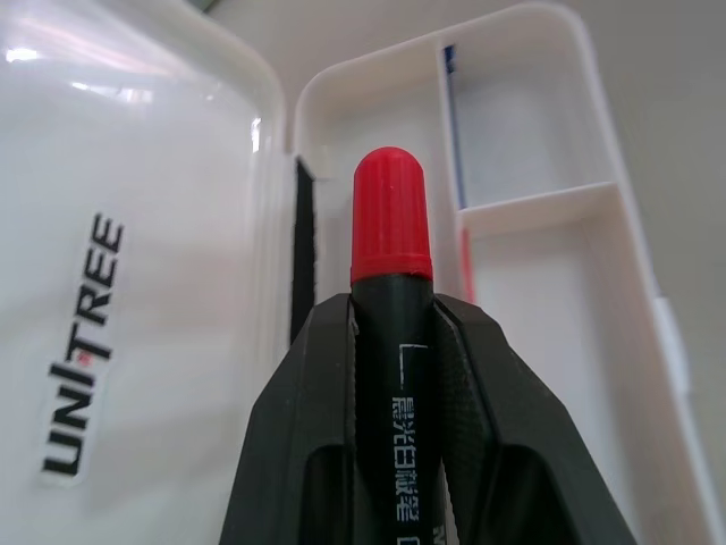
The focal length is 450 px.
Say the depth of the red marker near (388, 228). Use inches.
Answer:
roughly 3.9 in
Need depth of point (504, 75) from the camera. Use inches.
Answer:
roughly 5.9 in
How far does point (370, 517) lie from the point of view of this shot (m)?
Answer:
roughly 0.077 m
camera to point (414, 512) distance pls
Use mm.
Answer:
roughly 76 mm
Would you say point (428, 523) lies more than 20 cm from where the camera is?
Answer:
no
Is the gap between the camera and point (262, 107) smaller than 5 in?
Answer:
no
